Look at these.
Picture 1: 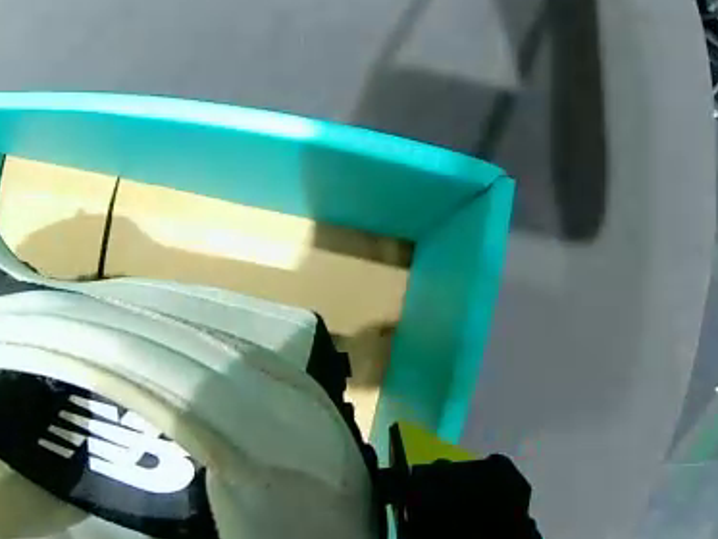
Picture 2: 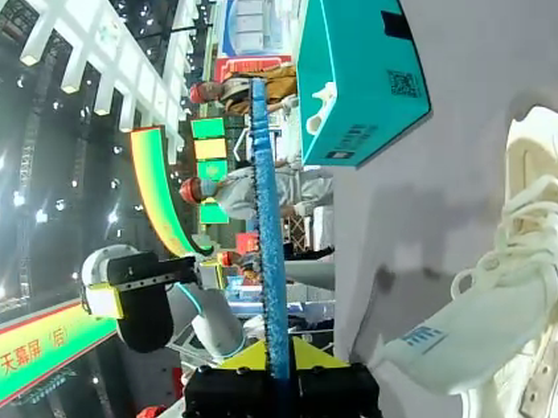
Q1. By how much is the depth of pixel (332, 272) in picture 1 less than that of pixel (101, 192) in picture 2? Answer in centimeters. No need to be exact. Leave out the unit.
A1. 547

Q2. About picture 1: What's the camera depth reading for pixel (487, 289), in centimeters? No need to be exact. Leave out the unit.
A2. 13

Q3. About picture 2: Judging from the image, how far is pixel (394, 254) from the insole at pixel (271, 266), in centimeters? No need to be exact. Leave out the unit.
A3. 45

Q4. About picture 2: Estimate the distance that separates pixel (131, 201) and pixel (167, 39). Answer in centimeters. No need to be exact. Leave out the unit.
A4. 530

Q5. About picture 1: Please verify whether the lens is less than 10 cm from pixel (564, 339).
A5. nope

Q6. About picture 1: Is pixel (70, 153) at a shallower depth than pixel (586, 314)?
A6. yep

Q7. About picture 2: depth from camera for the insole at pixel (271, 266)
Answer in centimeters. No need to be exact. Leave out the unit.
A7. 9

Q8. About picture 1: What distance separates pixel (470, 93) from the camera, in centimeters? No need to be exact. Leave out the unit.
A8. 26

